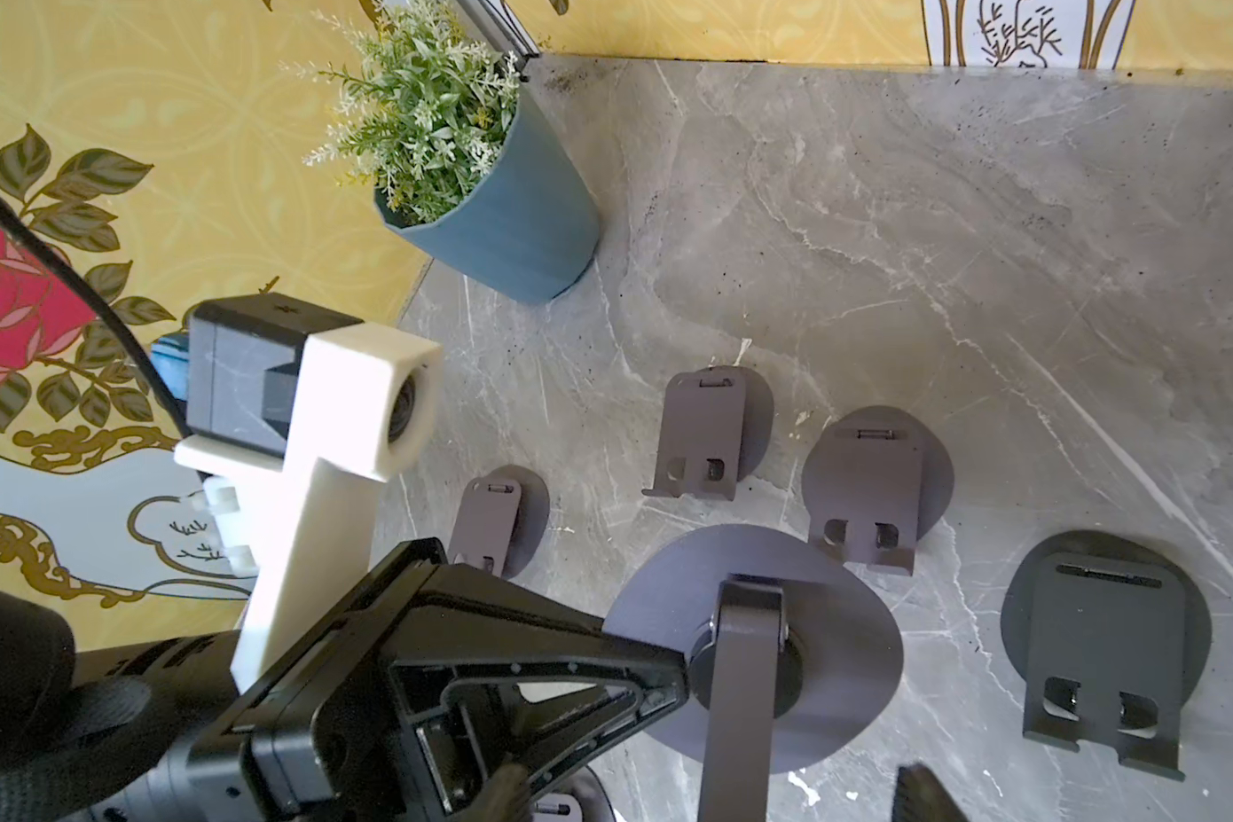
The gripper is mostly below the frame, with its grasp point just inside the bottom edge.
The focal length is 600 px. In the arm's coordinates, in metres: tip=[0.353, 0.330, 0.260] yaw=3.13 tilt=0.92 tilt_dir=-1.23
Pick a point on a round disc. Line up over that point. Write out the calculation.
Round disc: pixel (694, 571)
Going straight down, the gripper lands at: (906, 746)
Offset right in the picture: about -0.027 m
Offset up in the picture: about 0.047 m
Picture right, in the arm's axes = (cos(yaw), sin(yaw)) = (cos(3.13), sin(3.13)) = (-1.000, 0.012)
Picture up, in the arm's axes = (-sin(yaw), cos(yaw)) = (-0.012, -1.000)
Move = offset right * picture right + offset up * picture up = -0.027 * (-1.000, 0.012) + 0.047 * (-0.012, -1.000) = (0.026, -0.047) m
Target = tip + move = (0.353, 0.330) + (0.026, -0.047) = (0.379, 0.283) m
Distance to move = sqrt(0.026^2 + (-0.047)^2) = 0.054 m
Lined up before the move (within 0.02 m)? 0.054 >= 0.02, so no
